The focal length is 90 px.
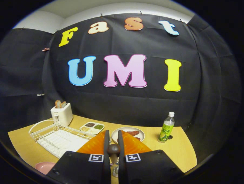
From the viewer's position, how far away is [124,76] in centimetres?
69.8

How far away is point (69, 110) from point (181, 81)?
38.65 inches

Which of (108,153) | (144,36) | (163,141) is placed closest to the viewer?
(108,153)

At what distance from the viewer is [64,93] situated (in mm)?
815

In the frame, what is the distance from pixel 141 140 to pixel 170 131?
0.171m

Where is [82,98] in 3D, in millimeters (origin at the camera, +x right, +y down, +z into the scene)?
(-373, 71, 779)

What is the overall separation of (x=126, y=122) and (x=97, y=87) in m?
0.428

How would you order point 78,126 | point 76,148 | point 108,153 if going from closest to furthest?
point 108,153
point 76,148
point 78,126

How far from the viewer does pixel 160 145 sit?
0.363m

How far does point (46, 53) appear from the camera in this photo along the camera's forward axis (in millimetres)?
773

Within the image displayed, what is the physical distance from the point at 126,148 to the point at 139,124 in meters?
0.701

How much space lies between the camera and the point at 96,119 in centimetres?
78.1

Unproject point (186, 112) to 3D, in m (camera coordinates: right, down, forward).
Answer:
(0.615, 0.216, 0.648)

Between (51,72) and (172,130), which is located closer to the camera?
(172,130)

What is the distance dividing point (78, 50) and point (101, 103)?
661 millimetres

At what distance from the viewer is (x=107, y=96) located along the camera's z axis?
73.7 cm

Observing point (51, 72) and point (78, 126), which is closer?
point (78, 126)

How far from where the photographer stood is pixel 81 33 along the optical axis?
716 millimetres

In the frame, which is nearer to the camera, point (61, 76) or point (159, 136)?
point (159, 136)

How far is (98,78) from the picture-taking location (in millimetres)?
733

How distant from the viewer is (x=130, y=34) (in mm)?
653

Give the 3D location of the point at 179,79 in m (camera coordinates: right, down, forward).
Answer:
(0.492, -0.125, 0.633)

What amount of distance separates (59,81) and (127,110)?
80.5cm
